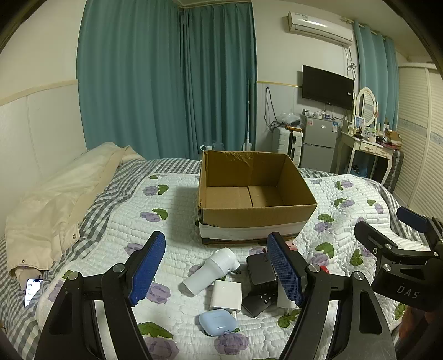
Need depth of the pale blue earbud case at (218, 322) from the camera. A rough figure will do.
Around 18 cm
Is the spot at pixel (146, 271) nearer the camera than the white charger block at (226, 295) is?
Yes
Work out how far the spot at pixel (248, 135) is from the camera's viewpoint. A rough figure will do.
Around 208 cm
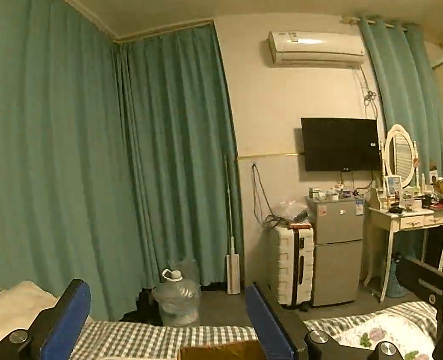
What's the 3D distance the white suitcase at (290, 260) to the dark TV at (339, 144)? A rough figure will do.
Around 102 cm
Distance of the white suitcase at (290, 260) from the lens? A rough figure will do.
Around 170 cm
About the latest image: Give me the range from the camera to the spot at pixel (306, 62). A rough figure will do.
Around 206 cm
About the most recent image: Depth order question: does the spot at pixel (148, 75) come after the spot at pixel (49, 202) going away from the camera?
Yes
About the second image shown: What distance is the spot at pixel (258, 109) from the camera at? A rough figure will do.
Around 214 cm
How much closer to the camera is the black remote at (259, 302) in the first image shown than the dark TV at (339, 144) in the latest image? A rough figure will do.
178 cm
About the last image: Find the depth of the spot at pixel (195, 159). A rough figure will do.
Around 215 cm
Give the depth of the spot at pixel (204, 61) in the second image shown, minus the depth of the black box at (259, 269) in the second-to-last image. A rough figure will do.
192 cm
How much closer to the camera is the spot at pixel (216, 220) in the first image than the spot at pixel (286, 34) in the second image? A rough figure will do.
168 cm
